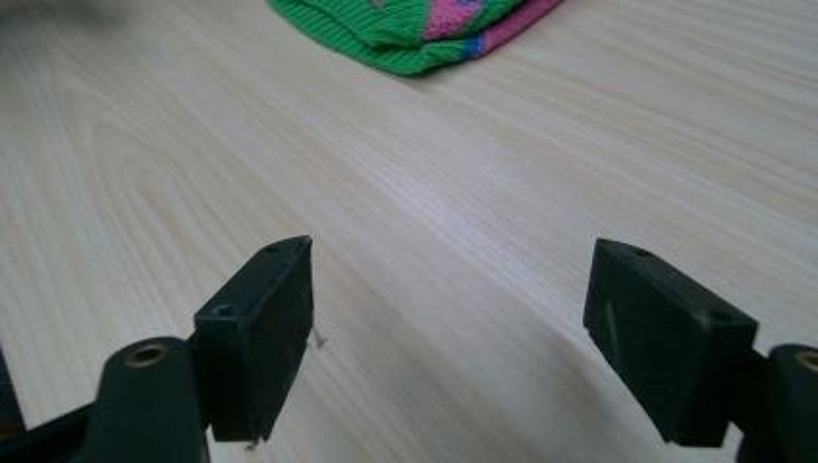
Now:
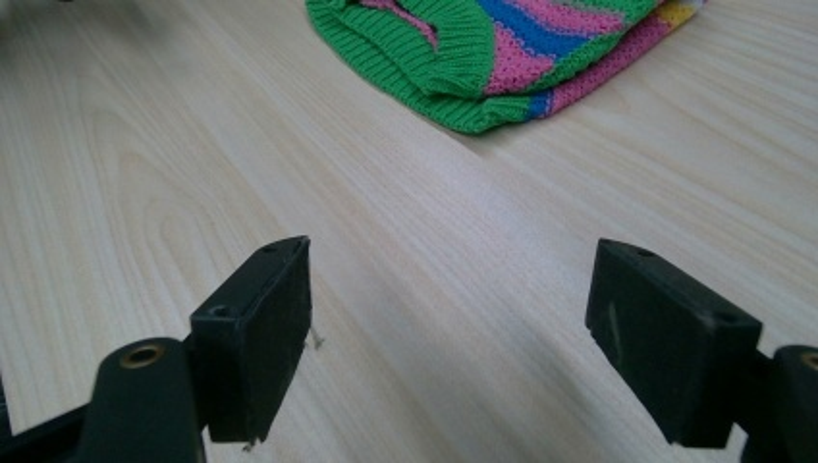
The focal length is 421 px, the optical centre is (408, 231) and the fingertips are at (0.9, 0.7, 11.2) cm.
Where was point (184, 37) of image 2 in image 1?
[148, 23]
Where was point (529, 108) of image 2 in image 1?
[464, 49]
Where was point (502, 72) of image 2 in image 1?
[437, 18]
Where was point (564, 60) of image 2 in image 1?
[489, 3]
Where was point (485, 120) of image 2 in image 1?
[424, 60]
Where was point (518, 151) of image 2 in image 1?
[458, 86]
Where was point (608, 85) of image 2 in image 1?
[534, 27]
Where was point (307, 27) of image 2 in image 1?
[265, 6]
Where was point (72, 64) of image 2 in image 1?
[43, 56]
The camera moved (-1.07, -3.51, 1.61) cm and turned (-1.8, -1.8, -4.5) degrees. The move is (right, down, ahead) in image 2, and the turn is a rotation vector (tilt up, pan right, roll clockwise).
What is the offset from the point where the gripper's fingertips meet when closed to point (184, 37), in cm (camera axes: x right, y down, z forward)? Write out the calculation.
Same point in image 1: (148, 23)
Lens distortion: small
Corrected for the turn = (148, 23) rotated by (1.8, 1.8, 4.5) degrees = (179, -9)
Shift in y = -9 - 37 = -46 px
Pixels from centre = -9 - 231 = -240 px
Depth = (focal length * move down - pixels from centre * move ahead) / shift = (421 * (-3.51) - (-240) * 1.61) / (-46) = (-1477.71 - (-386.4)) / (-46) = -1091.31 / (-46) = 23.7 cm
Right of the camera: about -12.8 cm
Down from the camera: about -11.0 cm
Offset = (right, down, depth) - fingertips = (-12.8, -11.0, 23.7) - (0.9, 0.7, 11.2) = (-13.7, -11.7, 12.5) cm
Between the fingers? no
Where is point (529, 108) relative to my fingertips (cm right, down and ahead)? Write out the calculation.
Same point in image 1: (464, 49)
Lens distortion: small
Corrected for the turn = (464, 49) rotated by (1.8, 1.8, 4.5) degrees = (493, 38)
Shift in y = 38 - 108 = -70 px
Pixels from centre = 38 - 231 = -193 px
Depth = (focal length * move down - pixels from centre * move ahead) / shift = (421 * (-3.51) - (-193) * 1.61) / (-70) = (-1477.71 - (-310.73)) / (-70) = -1166.98 / (-70) = 16.7 cm
Right of the camera = (x - centre x) * depth / focal length = (529 - 408) * 16.7 / 421 = 4.8 cm
Down from the camera = (y - centre y) * depth / focal length = (108 - 231) * 16.7 / 421 = -4.9 cm
Offset = (right, down, depth) - fingertips = (4.8, -4.9, 16.7) - (0.9, 0.7, 11.2) = (3.9, -5.6, 5.5) cm
Between the fingers? no
